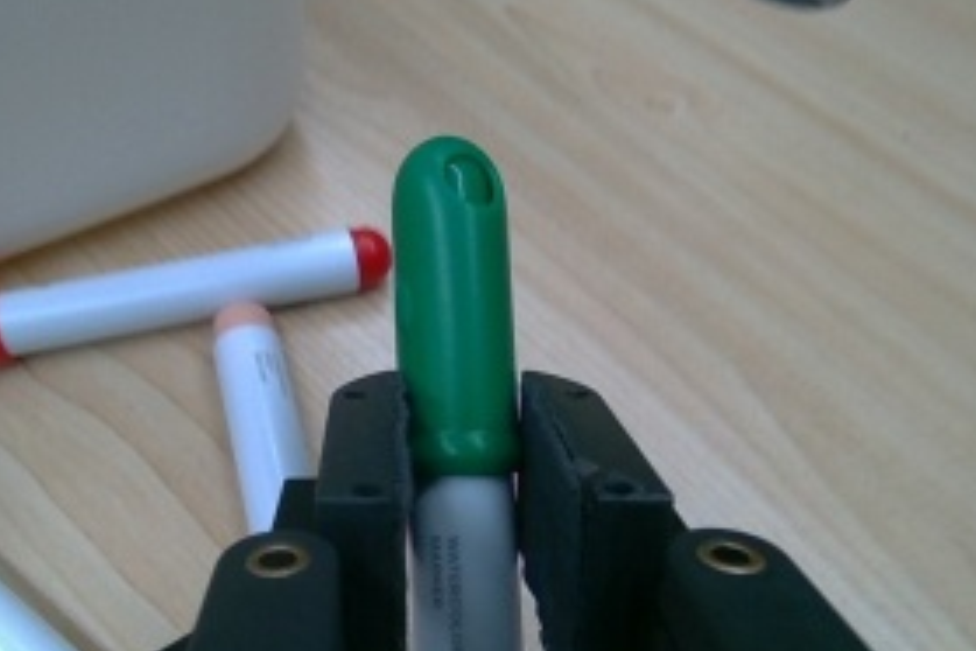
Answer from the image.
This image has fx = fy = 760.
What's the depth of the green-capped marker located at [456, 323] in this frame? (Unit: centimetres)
It's roughly 10.0 cm from the lens.
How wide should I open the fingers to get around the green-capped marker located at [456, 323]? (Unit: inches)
My estimate is 0.6 in.
